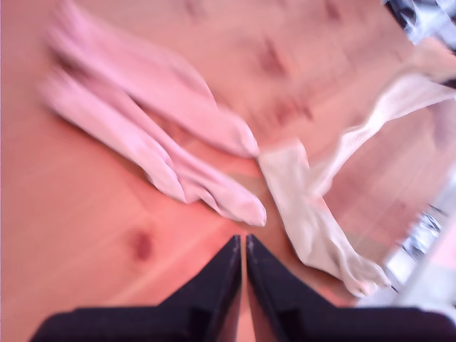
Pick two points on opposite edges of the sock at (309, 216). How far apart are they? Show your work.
Real size ≈ 20.5 cm
Opposite edges: (268, 151), (361, 296)
Size in pixels = √((361 − 268)² + (296 − 151)²) = 172 px
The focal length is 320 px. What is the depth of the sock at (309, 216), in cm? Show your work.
Distance = focal length × real size ÷ size in pixels = 320 × 20.5 ÷ 172 = 38.1 cm
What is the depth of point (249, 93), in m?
0.488
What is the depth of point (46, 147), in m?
0.365
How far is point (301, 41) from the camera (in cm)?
57.8
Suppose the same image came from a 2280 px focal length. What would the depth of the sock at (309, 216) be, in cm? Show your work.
Distance = focal length × real size ÷ size in pixels = 2280 × 20.5 ÷ 172 = 271.7 cm
